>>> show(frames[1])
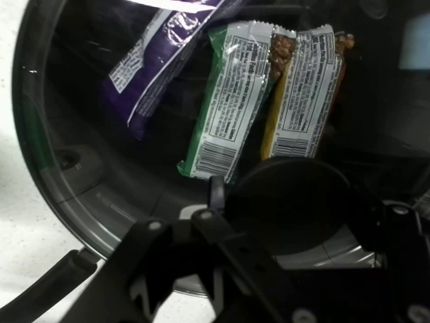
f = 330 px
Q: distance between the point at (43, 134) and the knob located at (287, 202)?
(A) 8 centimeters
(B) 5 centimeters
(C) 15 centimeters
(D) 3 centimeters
C
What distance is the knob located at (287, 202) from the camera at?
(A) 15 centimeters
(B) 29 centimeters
A
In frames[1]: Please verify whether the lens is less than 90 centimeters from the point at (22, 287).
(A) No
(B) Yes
B
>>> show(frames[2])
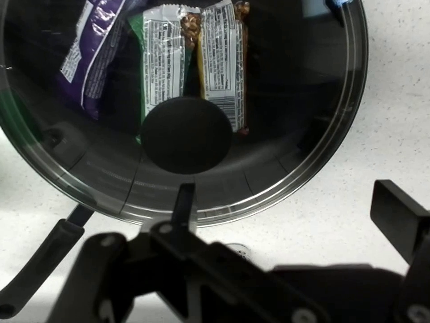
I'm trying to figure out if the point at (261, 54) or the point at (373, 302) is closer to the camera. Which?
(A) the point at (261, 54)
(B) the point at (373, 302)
B
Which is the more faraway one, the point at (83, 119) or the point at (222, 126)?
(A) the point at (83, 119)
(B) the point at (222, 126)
A
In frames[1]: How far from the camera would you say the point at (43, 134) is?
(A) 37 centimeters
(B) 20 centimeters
B
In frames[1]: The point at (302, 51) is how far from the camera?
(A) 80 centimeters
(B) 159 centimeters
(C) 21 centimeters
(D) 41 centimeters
C
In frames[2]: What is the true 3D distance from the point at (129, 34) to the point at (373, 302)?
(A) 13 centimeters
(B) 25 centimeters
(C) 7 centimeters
B
